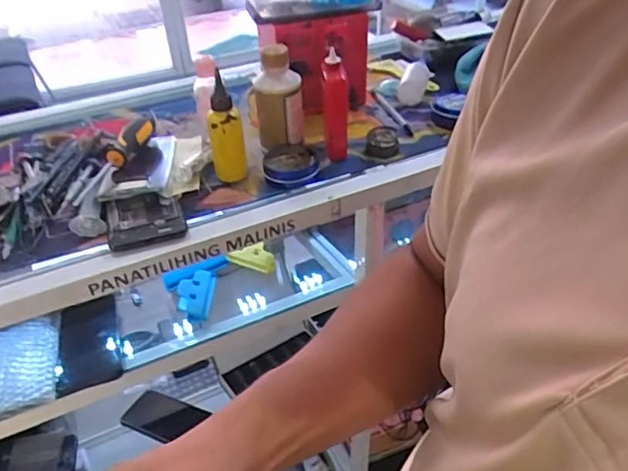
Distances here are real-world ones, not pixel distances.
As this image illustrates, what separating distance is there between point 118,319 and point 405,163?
0.673 metres

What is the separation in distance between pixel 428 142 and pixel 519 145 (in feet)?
1.345

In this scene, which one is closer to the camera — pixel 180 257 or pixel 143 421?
pixel 180 257

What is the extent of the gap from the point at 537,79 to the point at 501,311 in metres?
0.105

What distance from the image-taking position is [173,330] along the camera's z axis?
3.453 ft

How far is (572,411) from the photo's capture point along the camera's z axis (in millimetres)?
192

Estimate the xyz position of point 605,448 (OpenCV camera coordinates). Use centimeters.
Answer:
(9.9, 7.2, 18.1)

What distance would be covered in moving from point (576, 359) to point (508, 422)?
0.047 m

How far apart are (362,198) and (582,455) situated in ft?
1.342

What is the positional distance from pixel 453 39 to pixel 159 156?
474mm

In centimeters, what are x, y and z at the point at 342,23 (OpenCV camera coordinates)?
(3.6, -26.7, 66.7)

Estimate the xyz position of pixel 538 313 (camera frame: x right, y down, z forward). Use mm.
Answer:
(91, 31, 215)

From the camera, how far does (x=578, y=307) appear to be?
0.199m

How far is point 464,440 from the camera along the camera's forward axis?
10.39 inches

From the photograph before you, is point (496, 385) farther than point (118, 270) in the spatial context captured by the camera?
No

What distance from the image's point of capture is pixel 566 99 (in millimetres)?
229

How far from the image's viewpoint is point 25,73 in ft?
6.750

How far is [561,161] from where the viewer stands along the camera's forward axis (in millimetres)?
219

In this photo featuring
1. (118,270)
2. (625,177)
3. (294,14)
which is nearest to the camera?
(625,177)

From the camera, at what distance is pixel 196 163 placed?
56.9cm

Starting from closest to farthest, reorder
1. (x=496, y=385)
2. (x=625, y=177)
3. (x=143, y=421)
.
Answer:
(x=625, y=177), (x=496, y=385), (x=143, y=421)

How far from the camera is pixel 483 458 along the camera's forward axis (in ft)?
0.810

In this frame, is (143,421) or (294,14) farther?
(143,421)
